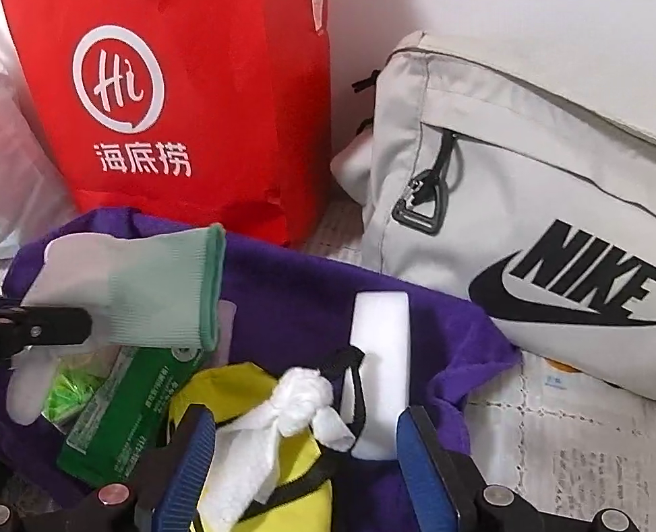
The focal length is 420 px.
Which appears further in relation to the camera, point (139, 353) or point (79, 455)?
point (139, 353)

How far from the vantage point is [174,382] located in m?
0.232

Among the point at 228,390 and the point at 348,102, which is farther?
the point at 348,102

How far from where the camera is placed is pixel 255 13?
19.7 centimetres

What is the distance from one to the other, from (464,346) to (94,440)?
0.221 meters

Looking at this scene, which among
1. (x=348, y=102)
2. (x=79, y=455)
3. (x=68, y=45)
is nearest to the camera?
(x=79, y=455)

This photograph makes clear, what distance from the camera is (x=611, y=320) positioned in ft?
0.688

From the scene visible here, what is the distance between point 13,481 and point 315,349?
0.748 feet

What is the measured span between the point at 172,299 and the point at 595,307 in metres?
0.240

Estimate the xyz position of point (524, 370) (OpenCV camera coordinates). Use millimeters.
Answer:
(133, 68, 252)

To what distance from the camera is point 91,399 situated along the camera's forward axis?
8.20 inches

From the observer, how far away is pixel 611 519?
59 millimetres

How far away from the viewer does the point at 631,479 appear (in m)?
0.188

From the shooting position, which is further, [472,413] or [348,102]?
[348,102]

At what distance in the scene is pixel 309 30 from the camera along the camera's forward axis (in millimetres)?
254

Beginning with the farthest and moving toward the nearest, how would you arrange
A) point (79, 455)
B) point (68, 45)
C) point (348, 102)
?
point (348, 102) > point (68, 45) > point (79, 455)

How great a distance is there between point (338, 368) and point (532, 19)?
1.032ft

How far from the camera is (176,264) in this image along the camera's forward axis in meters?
0.206

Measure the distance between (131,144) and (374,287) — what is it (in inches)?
8.05

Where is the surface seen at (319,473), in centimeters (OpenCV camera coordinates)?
(-0.3, 9.4, 17.1)

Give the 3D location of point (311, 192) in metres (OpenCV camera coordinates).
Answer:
(-0.013, -0.059, 0.330)

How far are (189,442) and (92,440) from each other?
0.153 m

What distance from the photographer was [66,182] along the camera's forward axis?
333mm
